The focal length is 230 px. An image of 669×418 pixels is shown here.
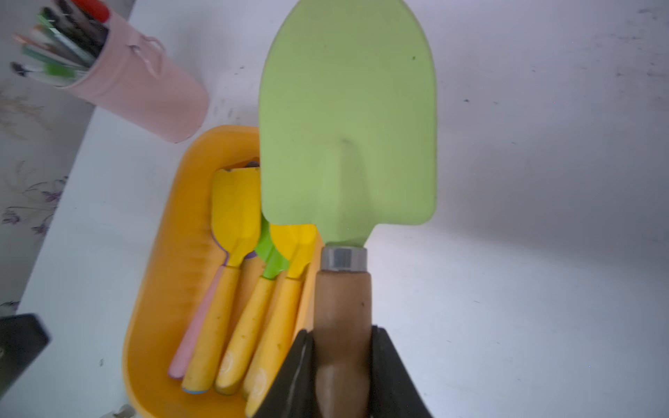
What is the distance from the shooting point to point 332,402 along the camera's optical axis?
0.243ft

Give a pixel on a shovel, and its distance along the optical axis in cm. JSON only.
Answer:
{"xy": [347, 119], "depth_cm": 9.1}

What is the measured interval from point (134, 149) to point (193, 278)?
8.95 inches

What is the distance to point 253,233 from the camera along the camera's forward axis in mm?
243

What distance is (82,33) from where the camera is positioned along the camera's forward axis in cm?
22.4

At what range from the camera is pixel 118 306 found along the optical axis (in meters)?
0.298

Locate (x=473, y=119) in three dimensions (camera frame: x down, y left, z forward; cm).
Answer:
(-8.2, -13.8, 23.2)

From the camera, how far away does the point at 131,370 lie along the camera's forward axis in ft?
0.666

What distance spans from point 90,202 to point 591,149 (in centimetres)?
60.6

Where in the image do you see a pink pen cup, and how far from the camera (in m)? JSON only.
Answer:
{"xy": [145, 94], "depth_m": 0.267}

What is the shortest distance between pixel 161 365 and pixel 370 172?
263mm

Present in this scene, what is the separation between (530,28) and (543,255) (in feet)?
0.695

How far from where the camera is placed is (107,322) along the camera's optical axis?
29.8 centimetres

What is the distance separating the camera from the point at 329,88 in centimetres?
9.1

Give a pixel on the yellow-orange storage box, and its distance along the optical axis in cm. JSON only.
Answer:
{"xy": [159, 289], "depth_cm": 22.3}

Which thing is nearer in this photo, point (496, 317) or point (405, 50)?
point (405, 50)

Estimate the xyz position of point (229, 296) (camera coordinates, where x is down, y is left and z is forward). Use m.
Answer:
(0.083, 0.105, 0.234)

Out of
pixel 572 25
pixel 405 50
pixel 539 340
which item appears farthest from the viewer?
pixel 572 25

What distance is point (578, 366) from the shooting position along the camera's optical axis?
180 mm
